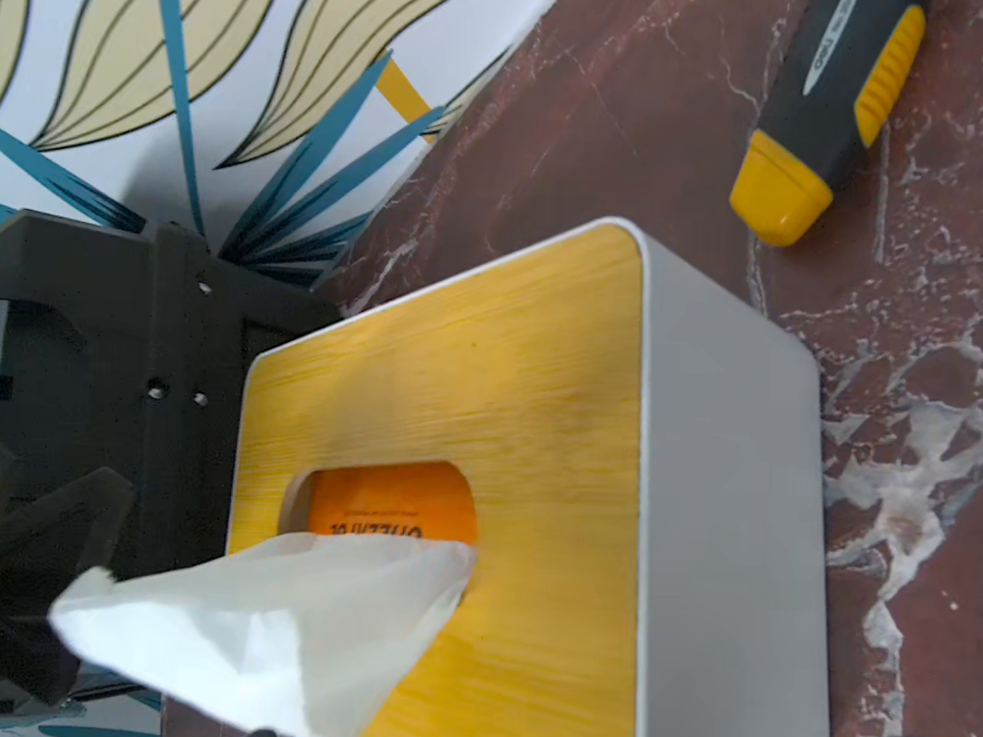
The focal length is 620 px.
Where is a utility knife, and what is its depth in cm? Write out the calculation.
Location: (848, 52)
Edges: (798, 24), (909, 73)
Size in pixels = sqrt((909 - 798)^2 + (73 - 24)^2) = 121 px
Real size: about 3.6 cm
Distance = focal length * real size / size in pixels = 620 * 3.6 / 121 = 18.4 cm
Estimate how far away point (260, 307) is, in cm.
37.0
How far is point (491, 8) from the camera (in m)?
0.344
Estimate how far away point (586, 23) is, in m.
0.292
